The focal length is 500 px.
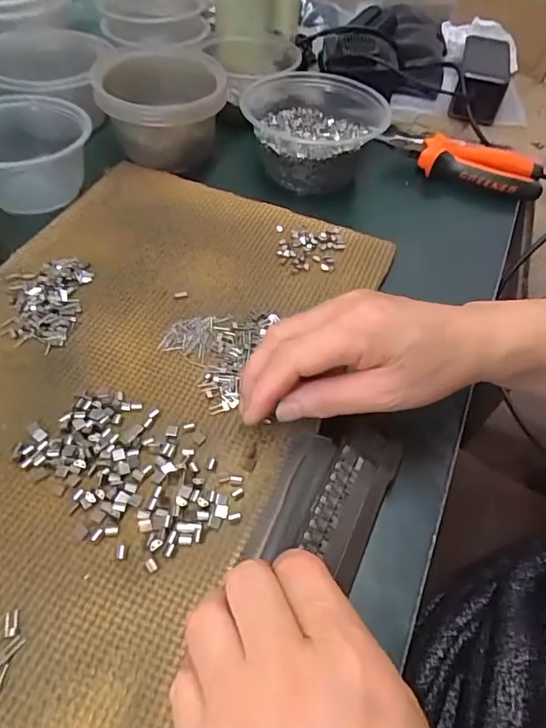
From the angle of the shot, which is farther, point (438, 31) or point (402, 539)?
point (438, 31)

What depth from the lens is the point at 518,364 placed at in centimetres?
27.5

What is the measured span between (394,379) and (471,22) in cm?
62.1

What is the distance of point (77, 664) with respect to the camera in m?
0.22

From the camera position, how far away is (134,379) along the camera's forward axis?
319mm

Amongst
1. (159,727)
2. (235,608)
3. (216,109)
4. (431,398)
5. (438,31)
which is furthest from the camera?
(438,31)

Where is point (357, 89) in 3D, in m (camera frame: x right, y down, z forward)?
(0.084, -0.270, 0.488)

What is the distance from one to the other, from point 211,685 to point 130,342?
0.22m

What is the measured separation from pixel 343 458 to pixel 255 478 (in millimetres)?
51

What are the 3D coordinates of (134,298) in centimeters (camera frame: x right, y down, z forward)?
(-10.1, -4.8, 36.3)

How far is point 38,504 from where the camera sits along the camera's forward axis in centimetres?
26.3

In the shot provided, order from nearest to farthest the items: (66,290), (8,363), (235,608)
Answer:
(235,608) → (8,363) → (66,290)

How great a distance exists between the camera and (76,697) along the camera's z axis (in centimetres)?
21.2

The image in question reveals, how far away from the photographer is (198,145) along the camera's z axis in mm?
455

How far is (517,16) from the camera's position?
23.77 inches

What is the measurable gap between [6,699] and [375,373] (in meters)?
0.22

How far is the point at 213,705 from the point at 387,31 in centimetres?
69.6

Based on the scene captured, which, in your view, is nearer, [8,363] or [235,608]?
[235,608]

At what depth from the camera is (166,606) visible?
0.775 feet

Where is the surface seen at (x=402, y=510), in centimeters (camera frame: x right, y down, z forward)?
(7.4, 8.5, 28.5)

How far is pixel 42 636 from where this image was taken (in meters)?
0.23

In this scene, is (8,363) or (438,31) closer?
(8,363)

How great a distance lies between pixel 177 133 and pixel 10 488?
0.32 metres
